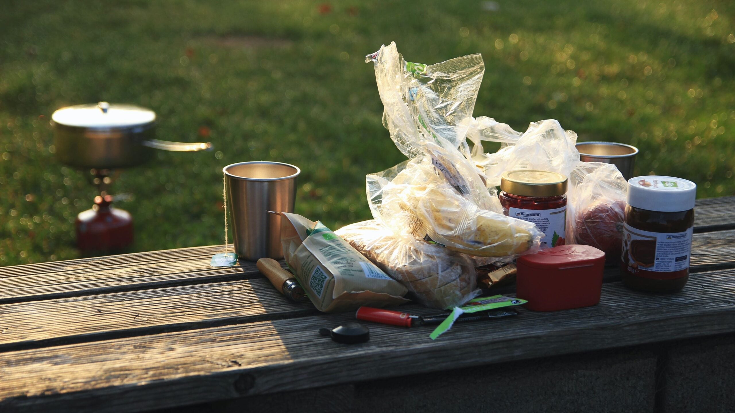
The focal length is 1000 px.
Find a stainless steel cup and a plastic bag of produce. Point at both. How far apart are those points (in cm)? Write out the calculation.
Stainless steel cup: pixel (256, 204), depth ≈ 116.5 cm
Plastic bag of produce: pixel (439, 161), depth ≈ 109.6 cm
Offset across the image ≈ 21.3 cm
Depth offset = 116.5 - 109.6 = 6.9 cm
Total distance = sqrt(offset across the image^2 + depth offset^2) = sqrt(21.3^2 + 6.9^2) = 22.4 cm
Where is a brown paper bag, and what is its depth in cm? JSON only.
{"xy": [334, 268], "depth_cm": 102.9}
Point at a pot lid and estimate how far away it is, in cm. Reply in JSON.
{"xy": [104, 115], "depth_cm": 190.3}
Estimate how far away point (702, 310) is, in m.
1.042
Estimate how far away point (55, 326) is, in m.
1.028
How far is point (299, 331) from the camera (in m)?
1.016
